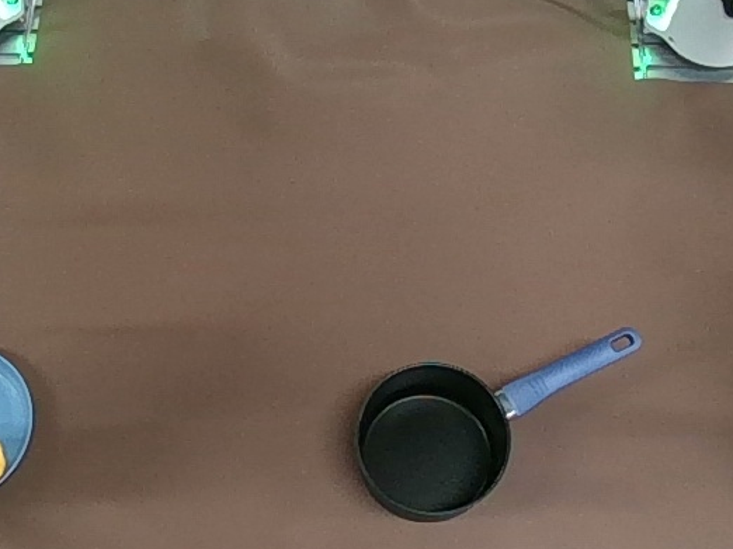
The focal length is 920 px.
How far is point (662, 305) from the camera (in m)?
1.140
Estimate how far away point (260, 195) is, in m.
1.188
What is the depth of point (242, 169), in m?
1.204
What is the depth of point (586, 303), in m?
1.142
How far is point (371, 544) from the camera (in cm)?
104.4
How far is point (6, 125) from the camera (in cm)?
122.4
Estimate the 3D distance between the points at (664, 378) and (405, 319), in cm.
32.1
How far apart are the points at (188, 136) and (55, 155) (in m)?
0.177
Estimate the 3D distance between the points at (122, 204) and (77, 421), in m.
0.295
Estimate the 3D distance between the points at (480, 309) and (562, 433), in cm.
18.2
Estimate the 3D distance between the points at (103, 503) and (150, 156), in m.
0.462
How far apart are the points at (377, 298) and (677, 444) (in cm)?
39.9
